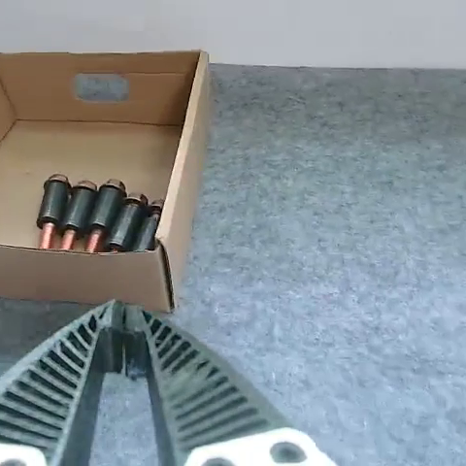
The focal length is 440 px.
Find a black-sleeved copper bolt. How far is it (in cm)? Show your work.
Pixel: (55, 186)
Edge pixels: (40, 209), (62, 213)
Apparent size = √((62 − 40)² + (213 − 209)²) = 22 px
Physical size ≈ 1.6 cm
Depth = focal length × physical size / apparent size = 440 × 1.6 / 22 = 32.0 cm
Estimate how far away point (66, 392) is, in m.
0.092
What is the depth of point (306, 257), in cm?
28.2
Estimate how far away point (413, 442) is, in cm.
20.5
